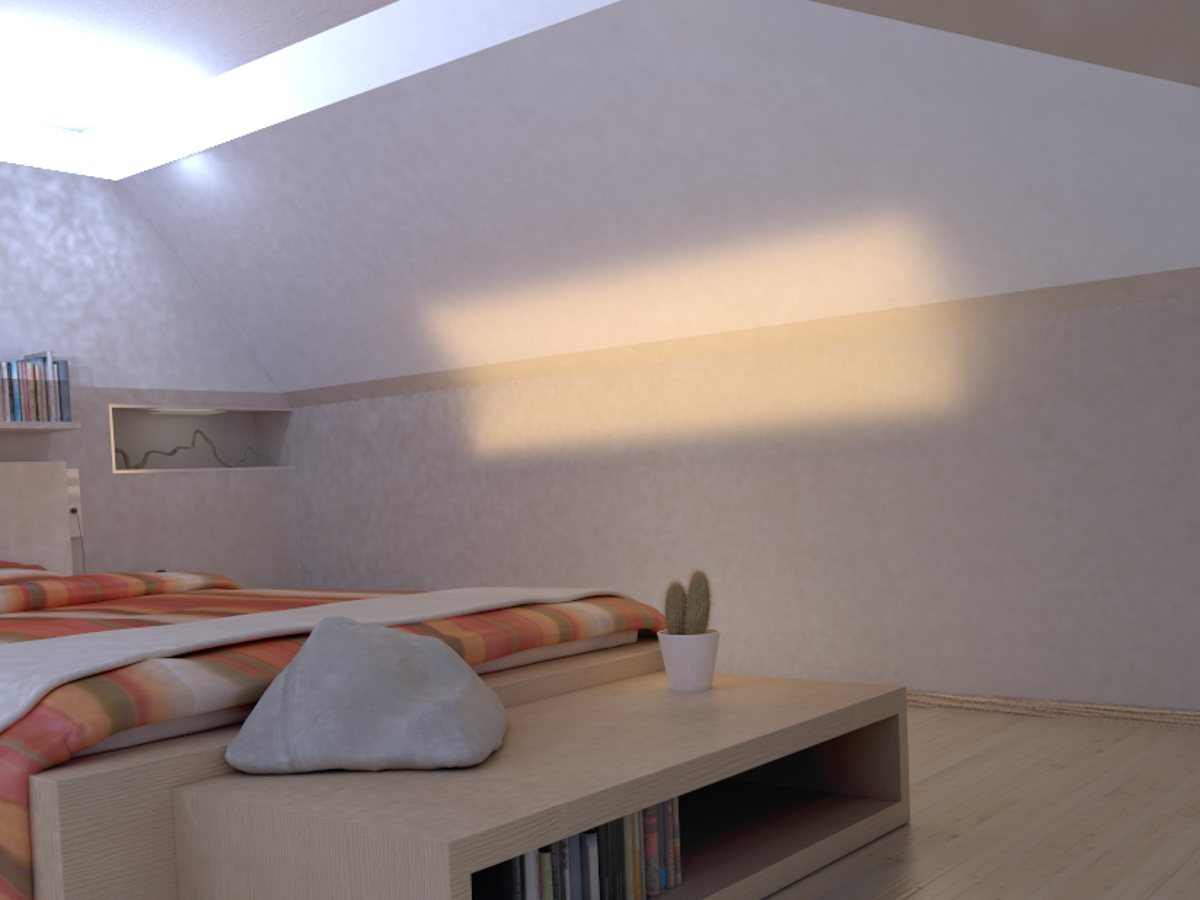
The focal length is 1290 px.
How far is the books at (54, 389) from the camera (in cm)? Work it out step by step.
Edges: (36, 353), (70, 421)
Real size ≈ 30.7 cm
Size in the image = sqrt((70 - 36)^2 + (421 - 353)^2) = 76 px
Depth = focal length * real size / size in the image = 1290 * 30.7 / 76 = 521.1 cm
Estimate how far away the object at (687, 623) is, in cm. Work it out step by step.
Edges: (677, 581), (698, 691)
Real size ≈ 25.9 cm
Size in the image = sqrt((698 - 677)^2 + (691 - 581)^2) = 112 px
Depth = focal length * real size / size in the image = 1290 * 25.9 / 112 = 298.3 cm
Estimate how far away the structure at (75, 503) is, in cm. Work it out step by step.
Edges: (72, 468), (76, 538)
Real size ≈ 29.5 cm
Size in the image = sqrt((76 - 72)^2 + (538 - 468)^2) = 70 px
Depth = focal length * real size / size in the image = 1290 * 29.5 / 70 = 543.6 cm
